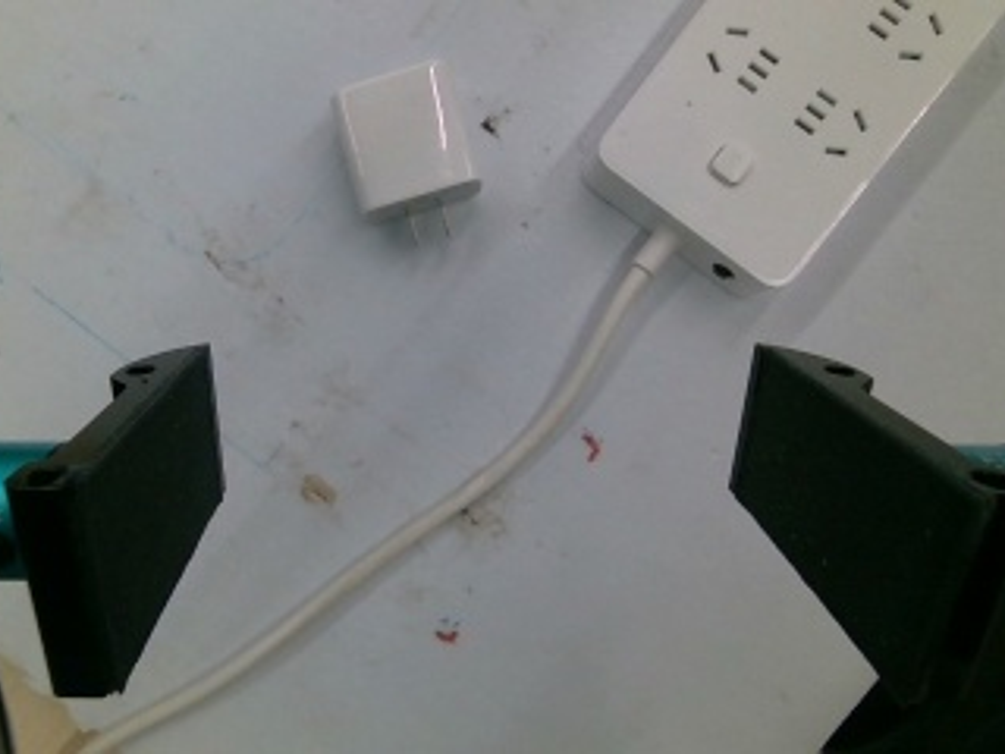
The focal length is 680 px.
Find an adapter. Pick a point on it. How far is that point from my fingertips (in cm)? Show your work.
Where the fingertips would meet: pixel (476, 422), depth ≈ 11.4 cm
Adapter: pixel (406, 139), depth ≈ 25.0 cm
Ahead = object depth − fingertip depth = 25.0 − 11.4 = 13.6 cm
Right of the fingertips ≈ -1.4 cm
Down from the fingertips ≈ -9.5 cm
Straight-line distance = √(ahead² + right² + down²) = √(13.6² + (-1.4)² + (-9.5)²) = 16.6 cm
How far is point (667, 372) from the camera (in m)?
0.27
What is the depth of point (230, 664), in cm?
27.9
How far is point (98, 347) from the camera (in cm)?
28.5
